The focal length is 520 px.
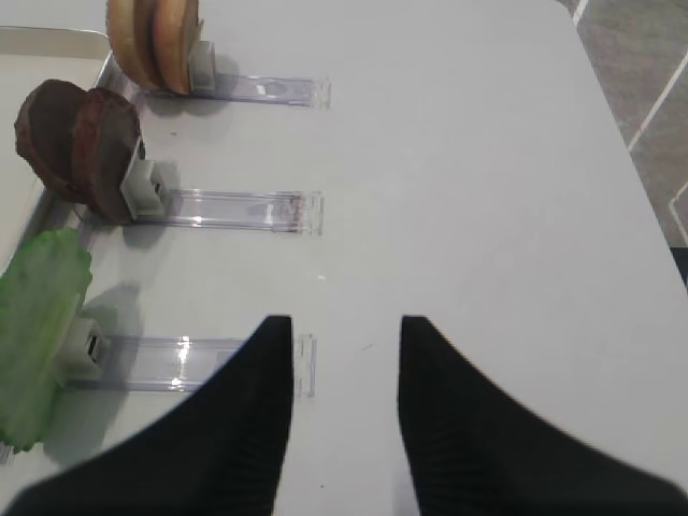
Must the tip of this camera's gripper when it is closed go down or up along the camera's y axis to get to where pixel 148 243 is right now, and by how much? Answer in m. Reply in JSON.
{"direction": "up", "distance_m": 0.031}

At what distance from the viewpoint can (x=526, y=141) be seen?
1.562 ft

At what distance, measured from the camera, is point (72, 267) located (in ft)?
0.976

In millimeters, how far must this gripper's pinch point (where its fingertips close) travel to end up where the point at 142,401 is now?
242

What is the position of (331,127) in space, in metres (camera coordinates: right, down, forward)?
(-0.014, -0.103, 0.473)

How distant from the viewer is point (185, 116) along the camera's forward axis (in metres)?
0.470

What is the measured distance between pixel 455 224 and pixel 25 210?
327 millimetres

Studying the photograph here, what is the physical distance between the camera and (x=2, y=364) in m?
0.235

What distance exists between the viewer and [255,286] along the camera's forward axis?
1.213ft

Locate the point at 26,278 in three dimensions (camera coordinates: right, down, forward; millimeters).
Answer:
(-153, 18, 253)

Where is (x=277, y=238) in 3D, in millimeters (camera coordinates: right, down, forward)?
(-53, -2, 397)

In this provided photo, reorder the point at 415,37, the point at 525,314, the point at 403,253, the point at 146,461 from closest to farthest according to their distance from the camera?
the point at 146,461 → the point at 525,314 → the point at 403,253 → the point at 415,37

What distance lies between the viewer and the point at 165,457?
0.212 feet

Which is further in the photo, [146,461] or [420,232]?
[420,232]

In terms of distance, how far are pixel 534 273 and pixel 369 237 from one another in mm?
126

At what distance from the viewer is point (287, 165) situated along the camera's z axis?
44.3cm

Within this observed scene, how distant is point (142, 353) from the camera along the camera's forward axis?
0.336m

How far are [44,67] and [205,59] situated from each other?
0.164 meters

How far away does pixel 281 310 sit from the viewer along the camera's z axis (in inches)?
14.17

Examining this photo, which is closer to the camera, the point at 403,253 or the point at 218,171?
the point at 403,253

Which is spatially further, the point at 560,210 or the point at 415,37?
the point at 415,37

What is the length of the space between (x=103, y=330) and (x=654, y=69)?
2.202 m

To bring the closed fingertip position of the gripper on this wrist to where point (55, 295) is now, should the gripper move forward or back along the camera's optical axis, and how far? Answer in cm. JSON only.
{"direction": "forward", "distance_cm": 15.4}

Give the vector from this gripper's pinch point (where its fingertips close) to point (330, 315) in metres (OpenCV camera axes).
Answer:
(-0.011, 0.018, 0.241)

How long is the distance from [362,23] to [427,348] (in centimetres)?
54.2

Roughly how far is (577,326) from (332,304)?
171mm

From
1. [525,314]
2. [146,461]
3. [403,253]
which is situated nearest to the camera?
[146,461]
